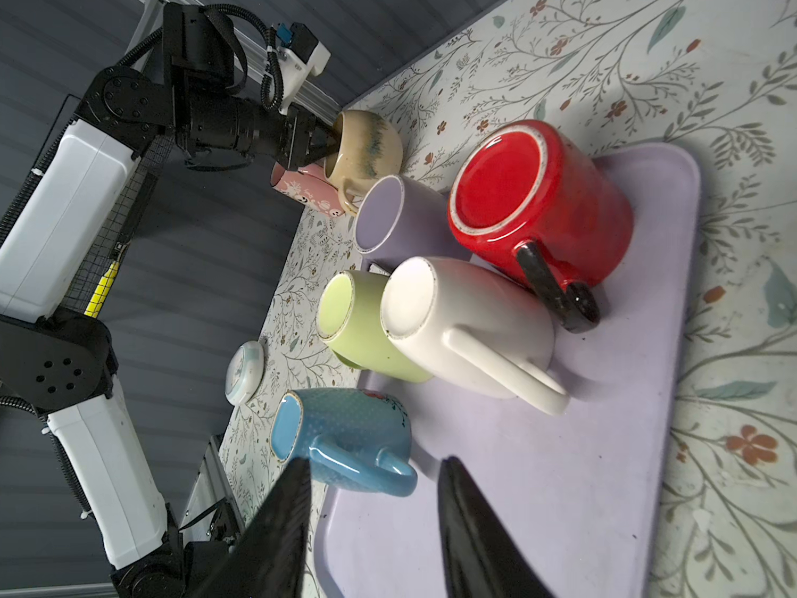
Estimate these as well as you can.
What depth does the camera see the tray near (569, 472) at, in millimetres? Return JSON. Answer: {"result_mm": 212}
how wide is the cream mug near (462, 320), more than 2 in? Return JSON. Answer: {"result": true}
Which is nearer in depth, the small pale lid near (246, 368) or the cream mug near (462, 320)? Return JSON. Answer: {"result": "cream mug"}
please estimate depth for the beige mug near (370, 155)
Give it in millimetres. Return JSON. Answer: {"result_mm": 447}
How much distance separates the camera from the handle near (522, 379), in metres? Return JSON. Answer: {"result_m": 0.197}
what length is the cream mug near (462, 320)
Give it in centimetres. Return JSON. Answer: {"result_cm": 11.8}
